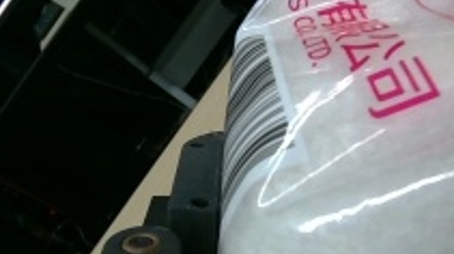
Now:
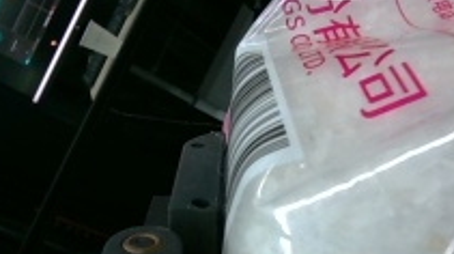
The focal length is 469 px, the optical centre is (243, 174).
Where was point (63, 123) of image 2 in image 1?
[6, 72]
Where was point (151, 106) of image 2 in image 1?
[104, 70]
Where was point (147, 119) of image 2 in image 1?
[97, 82]
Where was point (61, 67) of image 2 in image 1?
[11, 12]
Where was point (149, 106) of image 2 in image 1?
[101, 69]
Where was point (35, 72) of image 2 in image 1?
out of view
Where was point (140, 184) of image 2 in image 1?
[81, 148]
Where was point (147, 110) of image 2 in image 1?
[99, 73]
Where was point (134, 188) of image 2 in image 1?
[74, 152]
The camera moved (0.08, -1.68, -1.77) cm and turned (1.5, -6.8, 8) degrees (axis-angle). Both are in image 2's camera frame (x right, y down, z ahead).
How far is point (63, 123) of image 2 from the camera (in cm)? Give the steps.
Match in image 1: (6, 72)
Lens distortion: small
Without the rotation = (6, 72) rotated by (-1.5, 6.8, -8) degrees = (63, 118)
Parallax in y = 118 - 123 = -5 px, too small to triangulate
Depth by eye ~ 177.2 cm
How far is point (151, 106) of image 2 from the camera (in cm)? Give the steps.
Match in image 1: (104, 70)
Lens distortion: small
Without the rotation = (104, 70) rotated by (-1.5, 6.8, -8) degrees = (151, 101)
Parallax in y = 101 - 106 = -5 px, too small to triangulate
Depth by eye ~ 185.4 cm
